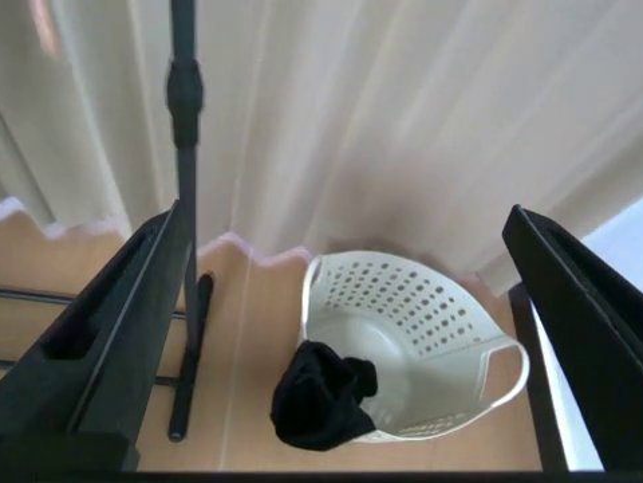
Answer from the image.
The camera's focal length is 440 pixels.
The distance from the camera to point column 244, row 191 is 38.6 inches.
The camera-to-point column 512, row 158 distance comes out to 33.1 inches.
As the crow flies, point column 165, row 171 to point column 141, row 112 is 6.6 inches.
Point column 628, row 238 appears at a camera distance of 36.5 inches.
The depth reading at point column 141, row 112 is 30.6 inches.
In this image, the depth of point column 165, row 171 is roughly 36.4 inches.
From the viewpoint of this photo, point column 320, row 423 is 31.1 inches away.
